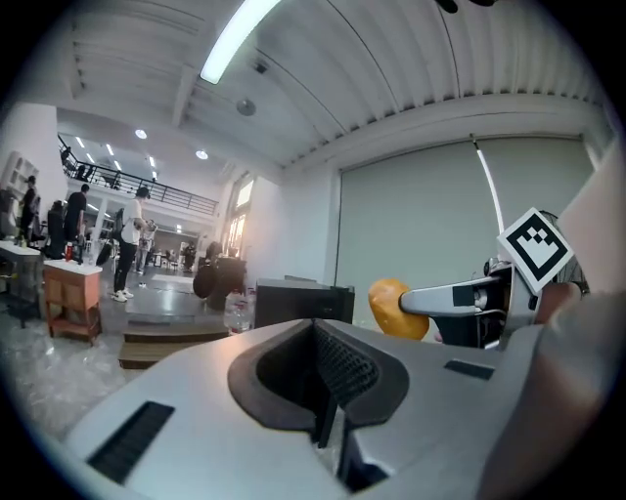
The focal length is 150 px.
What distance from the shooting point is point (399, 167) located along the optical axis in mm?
1646

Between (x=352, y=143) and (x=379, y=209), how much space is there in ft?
3.354

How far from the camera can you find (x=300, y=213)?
232.3 cm

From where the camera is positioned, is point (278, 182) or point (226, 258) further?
point (278, 182)

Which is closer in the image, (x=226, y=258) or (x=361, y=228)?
(x=361, y=228)

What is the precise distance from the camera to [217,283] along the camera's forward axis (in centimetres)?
222.6

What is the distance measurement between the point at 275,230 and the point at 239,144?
66.09 inches

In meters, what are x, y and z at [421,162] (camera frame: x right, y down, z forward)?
(1.373, -1.071, 1.462)

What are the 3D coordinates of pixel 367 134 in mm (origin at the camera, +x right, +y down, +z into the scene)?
(751, -1538, 1650)

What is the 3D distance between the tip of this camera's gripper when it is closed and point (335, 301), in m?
0.630

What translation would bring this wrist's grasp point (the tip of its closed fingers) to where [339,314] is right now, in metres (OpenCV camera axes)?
(0.127, 0.270, 0.557)

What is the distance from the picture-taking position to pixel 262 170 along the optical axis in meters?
2.502

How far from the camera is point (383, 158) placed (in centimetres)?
180.5

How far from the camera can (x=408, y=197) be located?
5.016 feet

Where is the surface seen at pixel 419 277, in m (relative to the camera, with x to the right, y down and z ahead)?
(1.109, 0.314, 1.323)

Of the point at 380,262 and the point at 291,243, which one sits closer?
the point at 380,262

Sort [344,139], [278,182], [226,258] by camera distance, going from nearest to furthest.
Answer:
[344,139], [226,258], [278,182]

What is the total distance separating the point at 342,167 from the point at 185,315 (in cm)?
330.4

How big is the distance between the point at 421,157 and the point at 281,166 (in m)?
2.459

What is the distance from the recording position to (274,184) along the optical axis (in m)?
3.158

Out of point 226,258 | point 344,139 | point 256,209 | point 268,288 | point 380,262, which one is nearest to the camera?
point 268,288

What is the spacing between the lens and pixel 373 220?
5.838 feet

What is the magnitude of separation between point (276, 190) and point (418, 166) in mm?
2598

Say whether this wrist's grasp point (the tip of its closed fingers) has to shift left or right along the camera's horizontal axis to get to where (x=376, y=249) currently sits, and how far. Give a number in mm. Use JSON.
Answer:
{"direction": "right", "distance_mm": 761}

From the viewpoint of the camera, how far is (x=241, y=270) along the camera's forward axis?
8.430 ft

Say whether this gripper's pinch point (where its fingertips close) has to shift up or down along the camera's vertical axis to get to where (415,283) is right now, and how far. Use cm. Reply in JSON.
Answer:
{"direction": "down", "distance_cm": 32.3}

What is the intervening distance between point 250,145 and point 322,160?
1.270 metres
